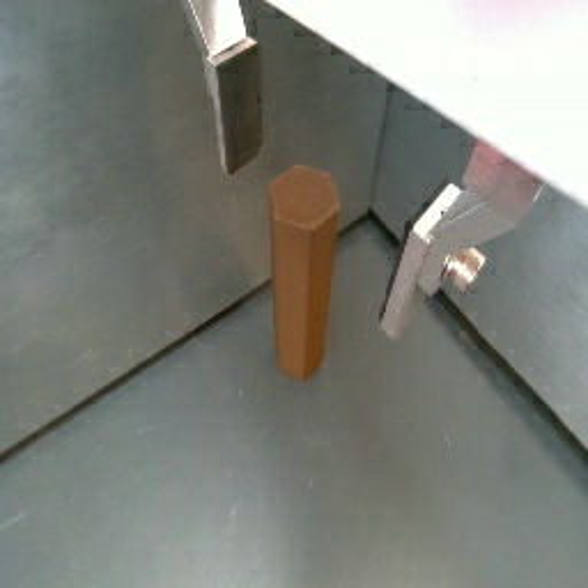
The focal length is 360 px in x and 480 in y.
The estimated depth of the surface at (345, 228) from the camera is 29.1 cm.
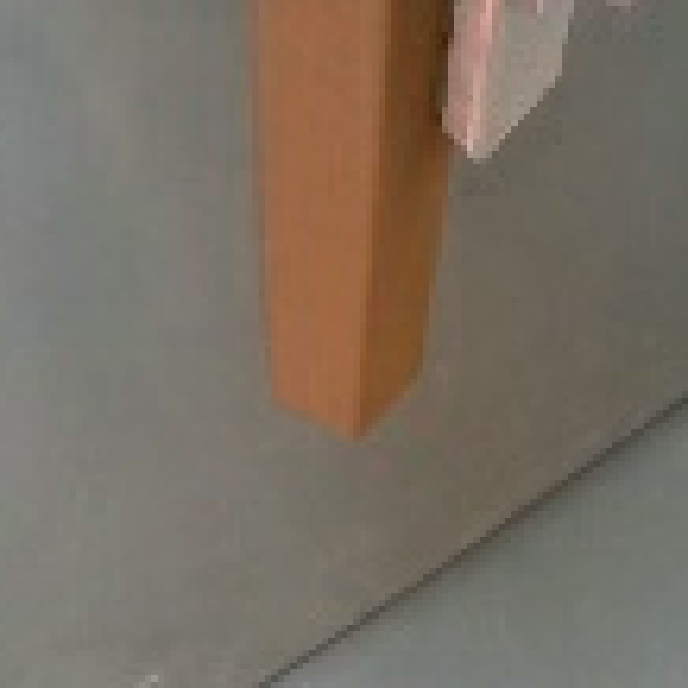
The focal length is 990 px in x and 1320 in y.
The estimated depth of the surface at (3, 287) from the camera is 27.4 cm.
